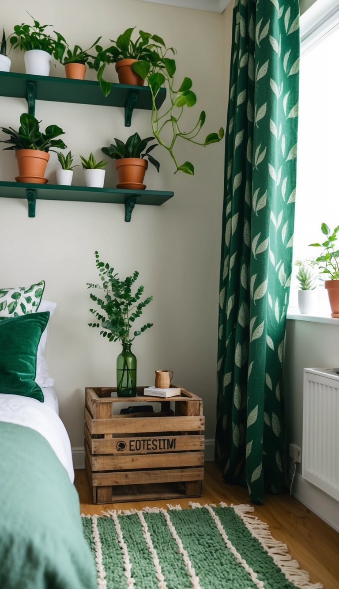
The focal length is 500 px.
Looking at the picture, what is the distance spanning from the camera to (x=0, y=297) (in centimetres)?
233

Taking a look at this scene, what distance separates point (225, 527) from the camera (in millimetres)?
1916

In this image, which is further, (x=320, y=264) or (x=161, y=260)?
(x=161, y=260)

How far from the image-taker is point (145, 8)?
280 centimetres

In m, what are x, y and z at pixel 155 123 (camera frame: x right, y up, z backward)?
(-0.08, 0.97, -2.81)

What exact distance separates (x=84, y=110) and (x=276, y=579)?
2.36 metres

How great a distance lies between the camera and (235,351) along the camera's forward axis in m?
2.36

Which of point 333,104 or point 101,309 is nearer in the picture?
point 333,104

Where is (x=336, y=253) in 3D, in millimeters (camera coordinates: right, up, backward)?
(678, 165, -2014)

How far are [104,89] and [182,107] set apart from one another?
1.90 feet

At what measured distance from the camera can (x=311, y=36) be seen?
88.7 inches

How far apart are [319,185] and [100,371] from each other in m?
1.48

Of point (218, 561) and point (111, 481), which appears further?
point (111, 481)

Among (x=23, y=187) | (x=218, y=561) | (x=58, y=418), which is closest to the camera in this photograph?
(x=218, y=561)

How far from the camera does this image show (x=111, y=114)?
2.75m

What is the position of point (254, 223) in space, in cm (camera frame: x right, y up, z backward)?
(37, 31, -220)

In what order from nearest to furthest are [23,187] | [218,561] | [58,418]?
1. [218,561]
2. [58,418]
3. [23,187]

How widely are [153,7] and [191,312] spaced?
1743mm

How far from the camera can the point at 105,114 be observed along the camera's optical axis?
2.74 m

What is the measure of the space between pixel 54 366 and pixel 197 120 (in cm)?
161

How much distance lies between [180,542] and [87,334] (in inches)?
48.7

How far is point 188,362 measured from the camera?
2.85 meters

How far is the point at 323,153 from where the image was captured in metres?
2.27
